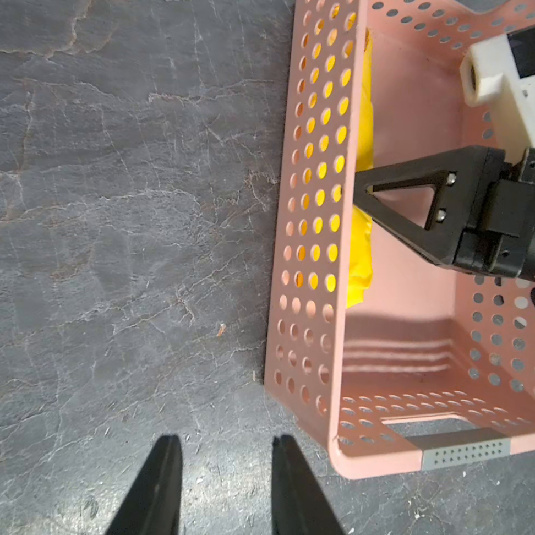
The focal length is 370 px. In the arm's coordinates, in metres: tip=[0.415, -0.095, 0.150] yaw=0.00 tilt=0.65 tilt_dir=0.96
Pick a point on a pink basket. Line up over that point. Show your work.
Pink basket: pixel (447, 347)
Spot straight below the gripper: (128, 350)
Error right in the picture ~ 0.281 m
Error up in the picture ~ -0.022 m
Picture right, in the arm's axes = (cos(yaw), sin(yaw)) = (cos(0.00), sin(0.00)) = (1.000, 0.000)
Picture up, in the arm's axes = (-sin(yaw), cos(yaw)) = (0.000, 1.000)
Move = error right * picture right + error up * picture up = 0.281 * (1.000, 0.000) + (-0.022) * (0.000, 1.000) = (0.281, -0.022) m
Target = tip + move = (0.415, -0.095) + (0.281, -0.022) = (0.696, -0.117) m
Length of the move = sqrt(0.281**2 + (-0.022)**2) = 0.282 m
Lined up before moving (within 0.02 m)? 0.282 >= 0.02, so no
